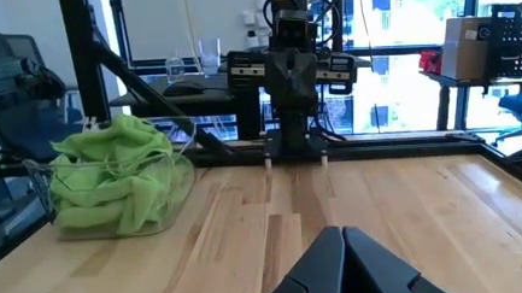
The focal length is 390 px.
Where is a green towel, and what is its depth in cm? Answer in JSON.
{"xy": [110, 188], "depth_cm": 47.6}
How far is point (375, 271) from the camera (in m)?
0.077
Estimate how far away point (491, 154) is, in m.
0.741
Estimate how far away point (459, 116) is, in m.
3.507
